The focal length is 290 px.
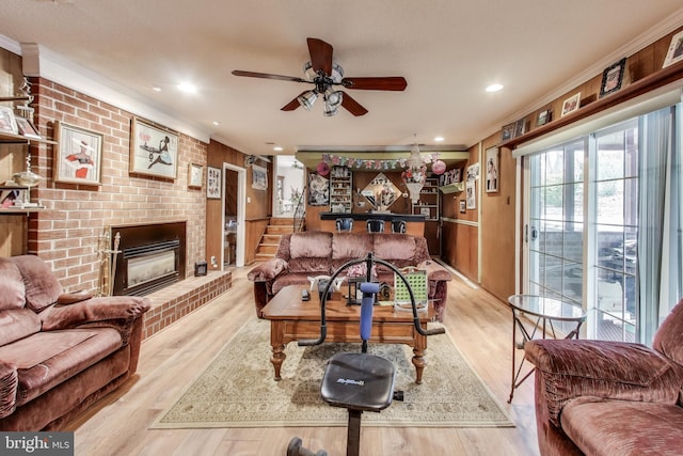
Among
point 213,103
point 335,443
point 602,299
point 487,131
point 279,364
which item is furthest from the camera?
point 487,131

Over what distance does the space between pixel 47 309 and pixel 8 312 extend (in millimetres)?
203

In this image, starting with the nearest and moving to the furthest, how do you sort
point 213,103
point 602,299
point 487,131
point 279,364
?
point 279,364, point 602,299, point 213,103, point 487,131

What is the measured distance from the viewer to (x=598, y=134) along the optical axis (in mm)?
2418

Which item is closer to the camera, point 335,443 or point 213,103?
point 335,443

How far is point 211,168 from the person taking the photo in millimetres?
4852

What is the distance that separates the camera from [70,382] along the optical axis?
1.55 meters

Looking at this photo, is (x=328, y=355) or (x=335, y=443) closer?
(x=335, y=443)

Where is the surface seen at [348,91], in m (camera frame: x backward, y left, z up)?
(-3.07, -0.07, 1.45)

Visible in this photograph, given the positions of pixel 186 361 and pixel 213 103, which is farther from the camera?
pixel 213 103

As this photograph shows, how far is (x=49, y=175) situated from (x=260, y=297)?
2082 mm

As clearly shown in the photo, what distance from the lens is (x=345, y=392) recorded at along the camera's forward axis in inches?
42.0

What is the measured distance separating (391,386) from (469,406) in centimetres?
106

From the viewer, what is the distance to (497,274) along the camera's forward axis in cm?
405

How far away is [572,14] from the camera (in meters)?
1.77

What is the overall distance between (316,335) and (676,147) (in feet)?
8.26

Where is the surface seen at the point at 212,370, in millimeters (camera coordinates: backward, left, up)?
(-2193, 975, -1076)

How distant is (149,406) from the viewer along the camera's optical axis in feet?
5.90

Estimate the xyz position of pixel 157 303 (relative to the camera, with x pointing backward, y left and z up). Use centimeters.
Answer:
(-296, 188, -78)

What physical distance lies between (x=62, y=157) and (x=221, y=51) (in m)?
1.59

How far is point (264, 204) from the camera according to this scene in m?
7.52

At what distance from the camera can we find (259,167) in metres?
7.19

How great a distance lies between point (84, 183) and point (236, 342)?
1.96m
